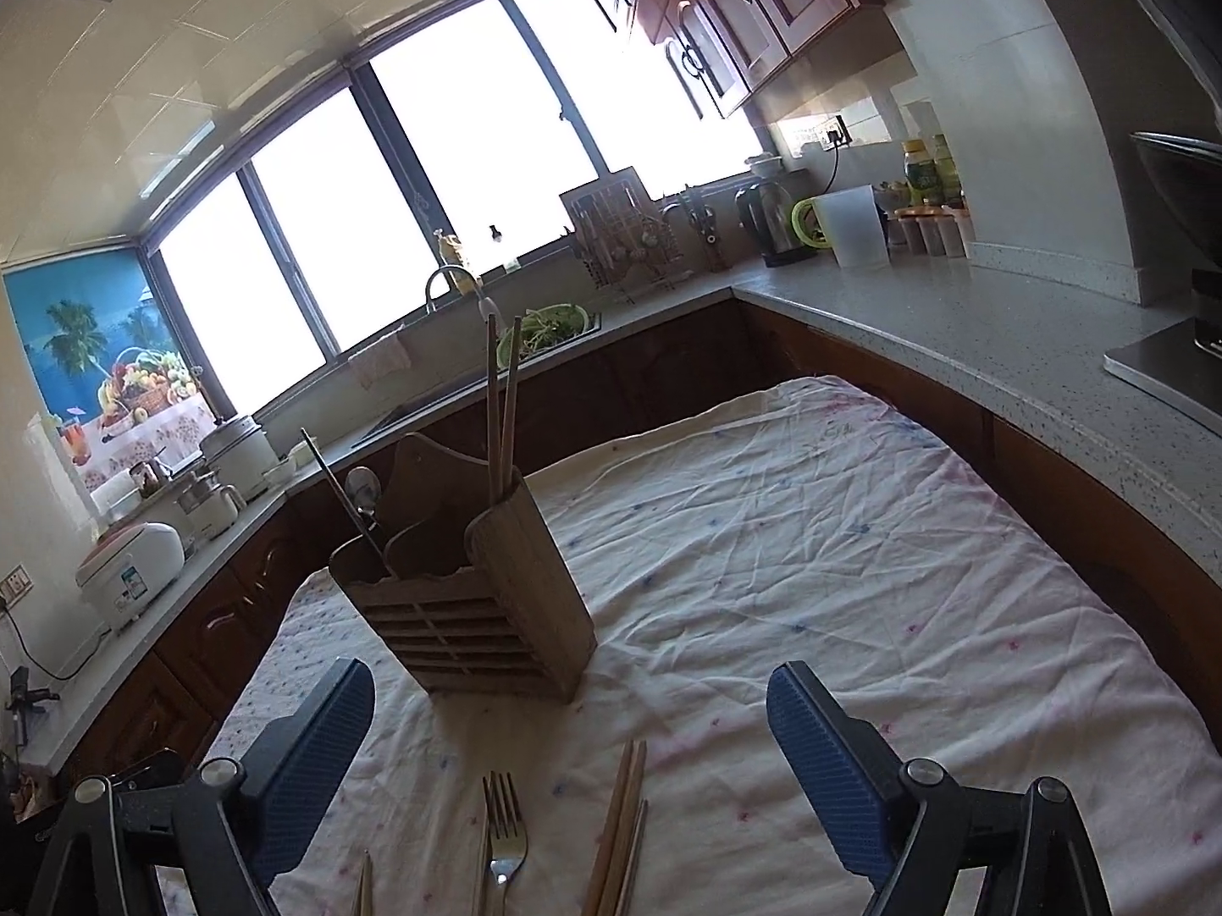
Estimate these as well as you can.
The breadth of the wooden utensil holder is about 16 cm.
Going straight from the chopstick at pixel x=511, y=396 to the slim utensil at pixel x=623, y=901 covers 27 cm.
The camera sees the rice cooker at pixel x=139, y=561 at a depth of 104 cm.
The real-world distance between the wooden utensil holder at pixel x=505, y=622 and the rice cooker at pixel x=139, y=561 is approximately 133 cm.
